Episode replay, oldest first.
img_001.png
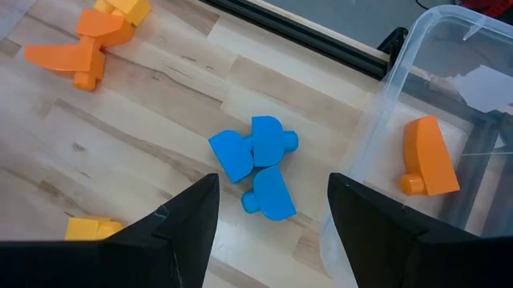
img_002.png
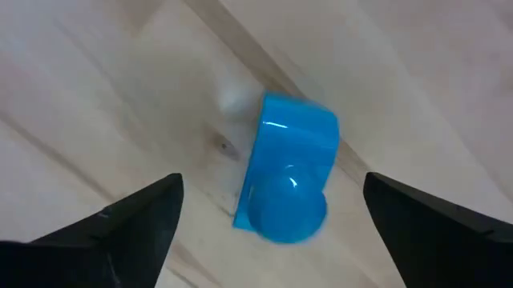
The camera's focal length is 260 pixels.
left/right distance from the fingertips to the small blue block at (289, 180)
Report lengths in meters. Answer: 0.001 to the right
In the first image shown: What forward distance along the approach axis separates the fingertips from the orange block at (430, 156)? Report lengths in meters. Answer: 0.196
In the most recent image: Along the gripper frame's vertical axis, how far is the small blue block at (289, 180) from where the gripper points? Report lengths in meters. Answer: 0.012 up
